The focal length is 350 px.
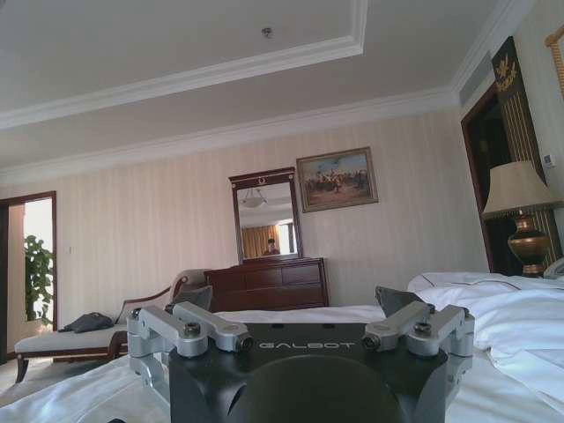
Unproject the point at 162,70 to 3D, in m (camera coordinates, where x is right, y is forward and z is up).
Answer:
(-0.982, 2.912, 1.216)

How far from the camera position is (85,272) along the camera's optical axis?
13.293ft

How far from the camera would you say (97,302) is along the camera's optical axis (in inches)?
156.20

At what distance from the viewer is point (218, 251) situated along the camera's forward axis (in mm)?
3794

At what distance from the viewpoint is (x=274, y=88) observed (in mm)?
3188

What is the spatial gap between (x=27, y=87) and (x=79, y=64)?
0.619 m

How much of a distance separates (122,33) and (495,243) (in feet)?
11.556

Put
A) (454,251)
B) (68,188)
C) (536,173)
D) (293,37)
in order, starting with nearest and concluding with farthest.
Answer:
(536,173), (293,37), (454,251), (68,188)

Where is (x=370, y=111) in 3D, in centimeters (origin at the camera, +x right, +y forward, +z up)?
(98.2, 367.9, 108.9)

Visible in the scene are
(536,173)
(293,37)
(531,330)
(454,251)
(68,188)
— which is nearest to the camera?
(531,330)

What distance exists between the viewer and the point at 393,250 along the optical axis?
345.3 cm

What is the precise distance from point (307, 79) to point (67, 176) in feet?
10.532

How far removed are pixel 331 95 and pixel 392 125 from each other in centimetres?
73.3

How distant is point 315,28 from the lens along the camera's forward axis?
2.612 m

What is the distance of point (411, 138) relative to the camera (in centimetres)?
356.6

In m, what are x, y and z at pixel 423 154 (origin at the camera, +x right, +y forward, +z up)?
(1.483, 3.523, 0.602)

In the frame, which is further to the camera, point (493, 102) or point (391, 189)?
point (391, 189)

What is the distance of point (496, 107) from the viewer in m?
2.936

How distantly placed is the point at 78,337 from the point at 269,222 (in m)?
2.140

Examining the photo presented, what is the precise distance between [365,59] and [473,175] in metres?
1.530

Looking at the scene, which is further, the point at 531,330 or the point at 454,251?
the point at 454,251

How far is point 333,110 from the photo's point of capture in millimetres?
3740

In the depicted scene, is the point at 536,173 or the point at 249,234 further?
the point at 249,234
